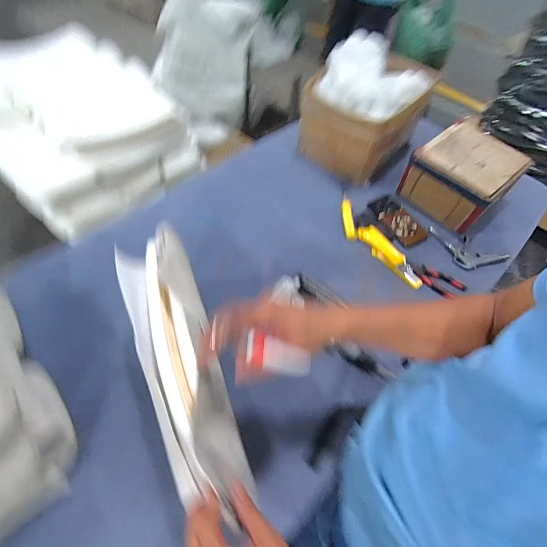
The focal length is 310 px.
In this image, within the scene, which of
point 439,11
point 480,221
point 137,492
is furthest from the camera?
point 439,11

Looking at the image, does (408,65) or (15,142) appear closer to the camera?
(408,65)

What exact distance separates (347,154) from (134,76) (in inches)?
42.02

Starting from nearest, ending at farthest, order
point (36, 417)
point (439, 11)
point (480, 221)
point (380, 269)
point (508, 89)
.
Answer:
point (36, 417), point (380, 269), point (480, 221), point (508, 89), point (439, 11)

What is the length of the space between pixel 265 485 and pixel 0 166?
5.011ft

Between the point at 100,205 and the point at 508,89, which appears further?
the point at 508,89

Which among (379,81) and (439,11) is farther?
(439,11)

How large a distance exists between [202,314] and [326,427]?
32.9 cm

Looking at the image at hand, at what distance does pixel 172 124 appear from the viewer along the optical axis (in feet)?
3.879

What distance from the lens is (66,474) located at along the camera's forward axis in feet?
1.561

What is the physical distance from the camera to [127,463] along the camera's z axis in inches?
20.24

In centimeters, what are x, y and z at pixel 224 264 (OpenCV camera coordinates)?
(-11.2, -2.0, 71.2)

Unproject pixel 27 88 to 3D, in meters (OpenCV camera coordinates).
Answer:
(-1.013, -0.764, 1.277)

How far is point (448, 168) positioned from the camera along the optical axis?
743mm

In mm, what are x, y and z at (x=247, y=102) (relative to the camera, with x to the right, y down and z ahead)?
(-156, -1042, 1891)

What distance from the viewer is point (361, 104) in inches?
30.08

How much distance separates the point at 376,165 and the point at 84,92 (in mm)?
1285

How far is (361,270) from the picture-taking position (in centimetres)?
73.9

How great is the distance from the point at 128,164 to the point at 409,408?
49.40 inches

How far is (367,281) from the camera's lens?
72.8 centimetres

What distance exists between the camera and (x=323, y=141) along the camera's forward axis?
788mm

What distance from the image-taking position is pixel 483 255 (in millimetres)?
756

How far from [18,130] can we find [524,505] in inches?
68.29
